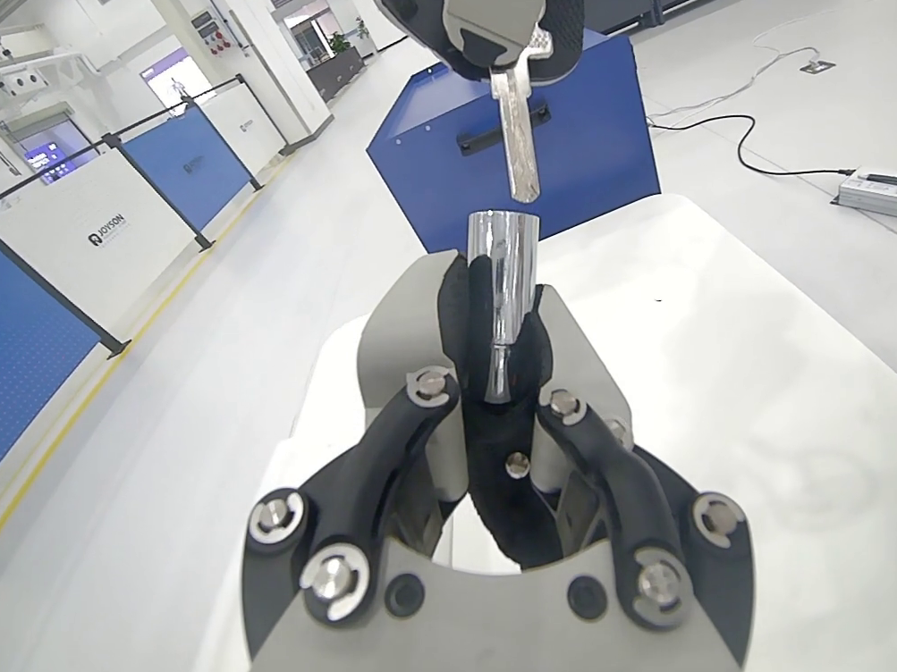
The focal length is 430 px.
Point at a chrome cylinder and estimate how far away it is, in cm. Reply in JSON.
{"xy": [503, 237], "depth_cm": 12.0}
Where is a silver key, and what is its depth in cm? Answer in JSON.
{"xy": [511, 86], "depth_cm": 11.3}
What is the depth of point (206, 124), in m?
4.51
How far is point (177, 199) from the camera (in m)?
3.86
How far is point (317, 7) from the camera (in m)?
6.68
